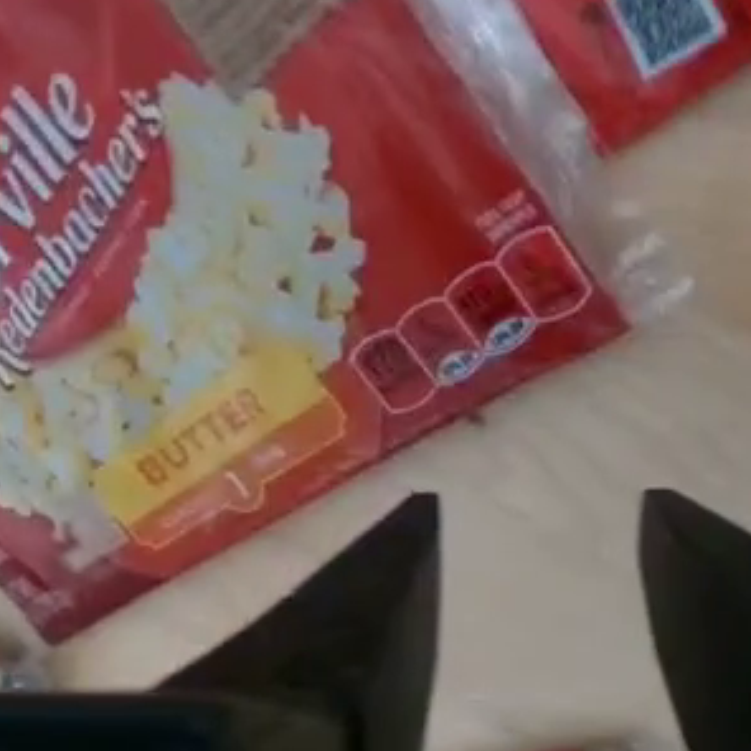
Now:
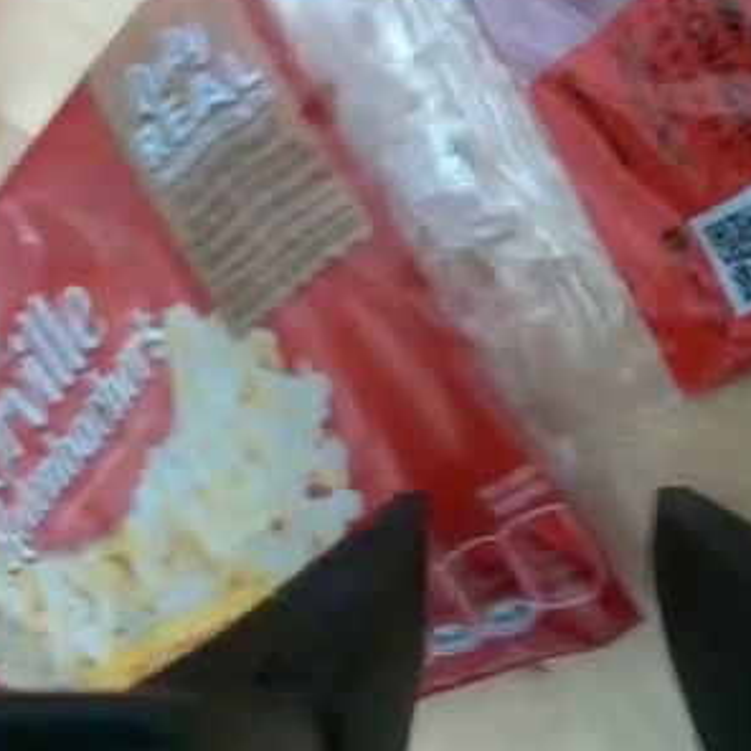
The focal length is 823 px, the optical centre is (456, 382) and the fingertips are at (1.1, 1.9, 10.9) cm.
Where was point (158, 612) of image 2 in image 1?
[164, 401]
